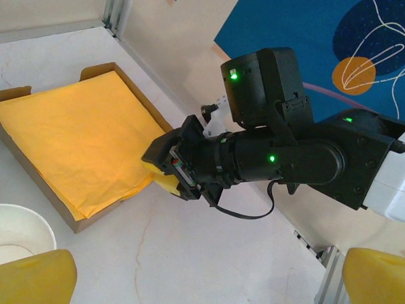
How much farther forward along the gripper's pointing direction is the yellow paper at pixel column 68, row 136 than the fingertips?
around 289 mm
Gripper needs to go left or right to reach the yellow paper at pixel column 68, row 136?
left
